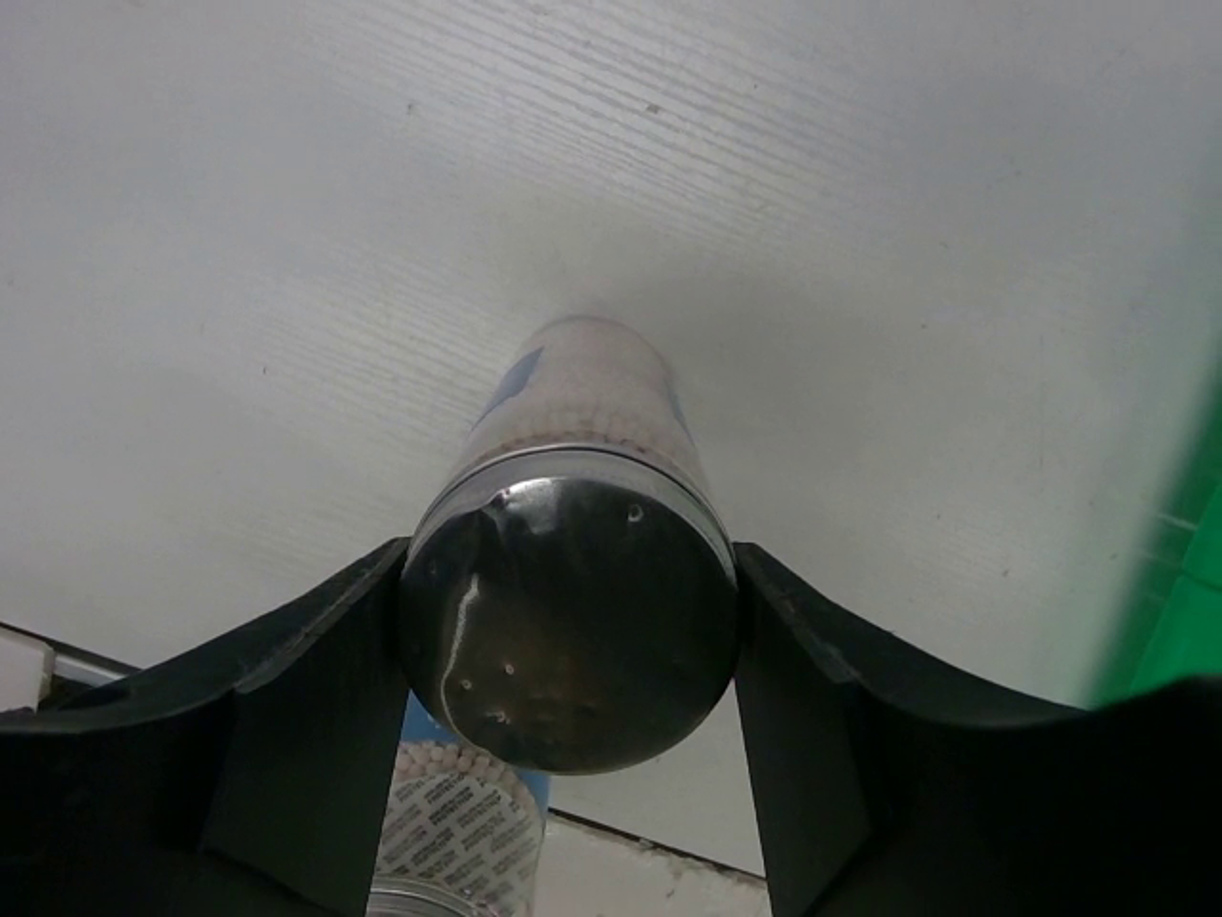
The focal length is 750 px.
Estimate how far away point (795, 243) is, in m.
0.240
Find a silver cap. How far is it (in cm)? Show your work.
Pixel: (569, 616)
Edges: (403, 611), (736, 611)
Size in the image = 736 - 403 = 333 px
Physical size ≈ 5.3 cm
Depth = focal length · physical size / size in the image = 750 · 5.3 / 333 = 11.9 cm
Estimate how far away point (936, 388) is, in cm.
25.5
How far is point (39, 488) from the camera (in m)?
0.271
